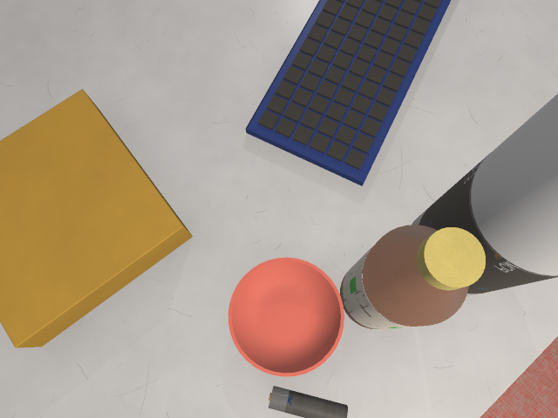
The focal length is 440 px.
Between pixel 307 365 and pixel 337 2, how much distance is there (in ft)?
1.233

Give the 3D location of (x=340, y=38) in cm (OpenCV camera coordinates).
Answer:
(6.5, -18.1, 46.7)

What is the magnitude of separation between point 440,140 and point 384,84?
0.082 metres

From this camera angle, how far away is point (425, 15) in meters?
0.474

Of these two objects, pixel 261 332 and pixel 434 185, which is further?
pixel 434 185

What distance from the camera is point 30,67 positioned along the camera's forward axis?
480mm

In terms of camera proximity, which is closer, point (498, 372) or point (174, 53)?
point (498, 372)

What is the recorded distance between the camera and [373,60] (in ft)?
1.517

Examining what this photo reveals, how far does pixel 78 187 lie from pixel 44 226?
0.145 feet

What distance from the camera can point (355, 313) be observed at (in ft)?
1.195

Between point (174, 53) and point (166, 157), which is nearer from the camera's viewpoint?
point (166, 157)

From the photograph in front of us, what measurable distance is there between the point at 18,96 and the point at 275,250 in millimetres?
322

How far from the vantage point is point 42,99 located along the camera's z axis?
0.469 meters

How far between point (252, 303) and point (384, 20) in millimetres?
328

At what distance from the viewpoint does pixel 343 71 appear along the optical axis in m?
0.456

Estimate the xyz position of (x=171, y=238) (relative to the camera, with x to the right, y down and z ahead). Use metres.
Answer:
(-0.095, 0.026, 0.389)

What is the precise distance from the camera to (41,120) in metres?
0.415

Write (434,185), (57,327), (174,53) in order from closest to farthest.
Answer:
1. (57,327)
2. (434,185)
3. (174,53)

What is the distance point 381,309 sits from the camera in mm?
275

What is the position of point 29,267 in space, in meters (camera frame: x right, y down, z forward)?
(-0.213, 0.050, 0.376)

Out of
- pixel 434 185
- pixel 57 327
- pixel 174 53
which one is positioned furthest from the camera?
pixel 174 53

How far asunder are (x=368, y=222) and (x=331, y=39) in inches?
7.83

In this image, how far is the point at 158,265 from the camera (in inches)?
16.48
